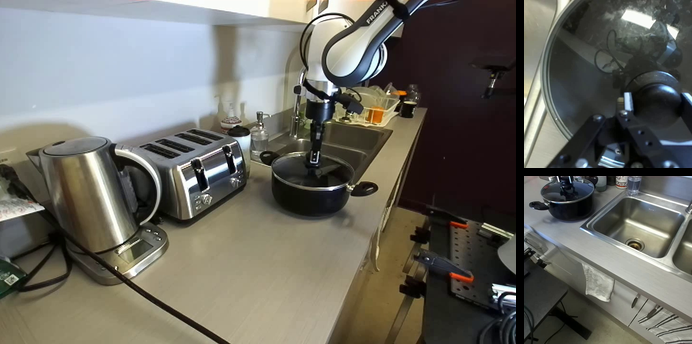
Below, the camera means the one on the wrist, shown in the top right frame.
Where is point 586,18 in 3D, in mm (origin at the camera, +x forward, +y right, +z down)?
(197, -24, -74)

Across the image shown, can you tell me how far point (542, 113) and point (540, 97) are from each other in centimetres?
3.6

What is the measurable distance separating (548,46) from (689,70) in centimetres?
17.2

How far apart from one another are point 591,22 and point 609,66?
0.055m

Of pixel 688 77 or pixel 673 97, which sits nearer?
pixel 673 97

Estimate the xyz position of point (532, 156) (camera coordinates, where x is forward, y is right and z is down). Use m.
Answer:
(0.374, -0.157, 0.152)

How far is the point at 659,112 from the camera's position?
0.497 ft

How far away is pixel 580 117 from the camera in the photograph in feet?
0.719

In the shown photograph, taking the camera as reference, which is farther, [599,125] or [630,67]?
[630,67]

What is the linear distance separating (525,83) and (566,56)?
12.90 inches

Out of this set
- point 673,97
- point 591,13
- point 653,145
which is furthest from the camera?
point 591,13

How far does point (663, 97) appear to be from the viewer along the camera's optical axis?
5.85 inches

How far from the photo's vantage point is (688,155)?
8.5 centimetres

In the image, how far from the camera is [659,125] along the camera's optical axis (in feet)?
0.508

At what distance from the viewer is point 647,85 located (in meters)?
0.157

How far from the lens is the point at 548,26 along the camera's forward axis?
0.438 meters

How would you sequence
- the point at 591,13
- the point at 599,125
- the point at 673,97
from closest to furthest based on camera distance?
1. the point at 599,125
2. the point at 673,97
3. the point at 591,13

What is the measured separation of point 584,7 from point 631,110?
0.422 ft

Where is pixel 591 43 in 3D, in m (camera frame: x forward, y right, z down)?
(0.207, -0.019, -0.049)

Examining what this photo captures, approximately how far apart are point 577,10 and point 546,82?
89 millimetres

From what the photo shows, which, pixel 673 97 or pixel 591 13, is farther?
pixel 591 13

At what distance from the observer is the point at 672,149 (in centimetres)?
8.9

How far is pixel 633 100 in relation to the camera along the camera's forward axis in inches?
6.31
